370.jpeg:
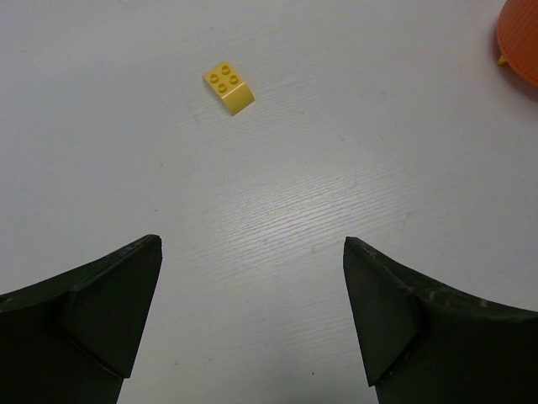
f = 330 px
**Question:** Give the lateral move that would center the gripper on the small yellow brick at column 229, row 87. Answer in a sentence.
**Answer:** The side offset from the fingertips to the small yellow brick at column 229, row 87 works out to 3.3 centimetres left.

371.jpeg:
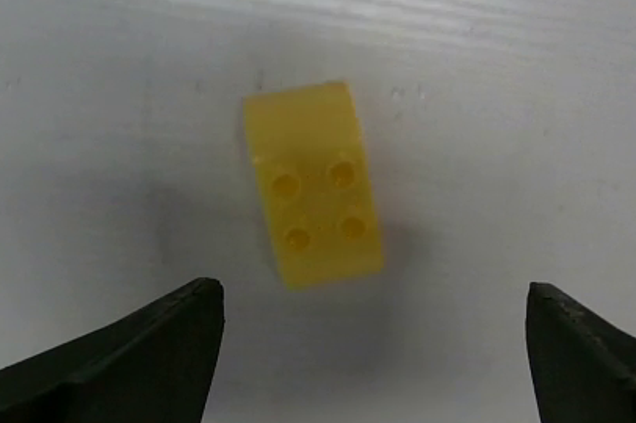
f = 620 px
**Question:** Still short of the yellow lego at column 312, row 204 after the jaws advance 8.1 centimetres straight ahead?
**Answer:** no

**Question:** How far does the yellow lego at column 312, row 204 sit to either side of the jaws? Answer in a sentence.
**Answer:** Compared with the fingertips, the yellow lego at column 312, row 204 sits off to the side by 1.8 centimetres left.

